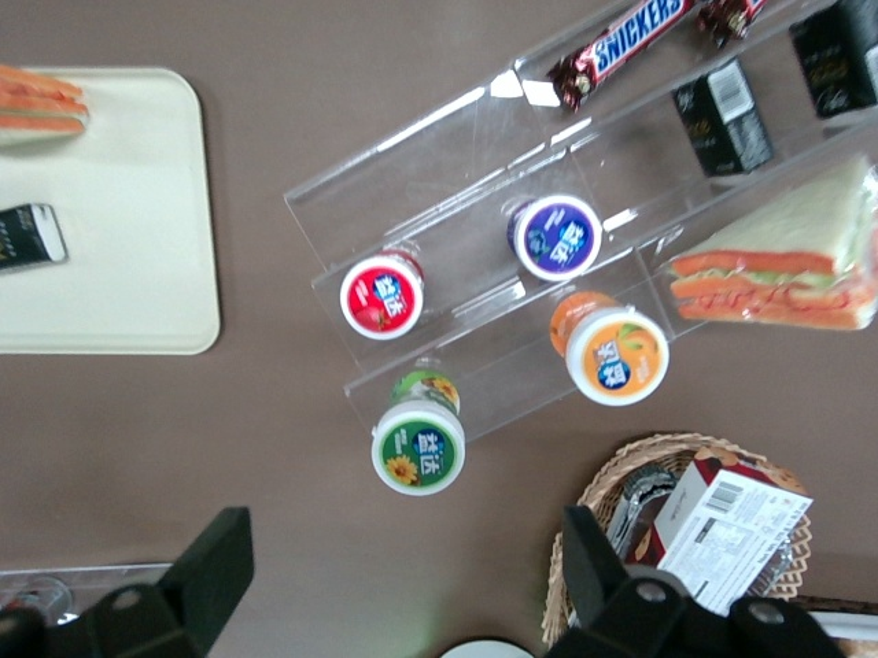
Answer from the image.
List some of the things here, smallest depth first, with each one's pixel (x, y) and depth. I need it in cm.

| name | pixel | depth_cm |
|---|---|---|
| wrapped sandwich | [805, 257] | 26.9 |
| orange-labelled round container | [615, 354] | 29.4 |
| green-labelled round container | [419, 443] | 30.8 |
| blue-labelled round container | [556, 237] | 34.3 |
| red-labelled round container | [382, 296] | 35.1 |
| small black box | [718, 111] | 35.2 |
| small black box | [836, 47] | 35.2 |
| red and white box | [727, 514] | 43.5 |
| wrapped sandwich | [33, 107] | 44.9 |
| small black box | [29, 233] | 48.6 |
| wicker basket | [672, 453] | 49.2 |
| white plastic tray | [129, 198] | 50.5 |

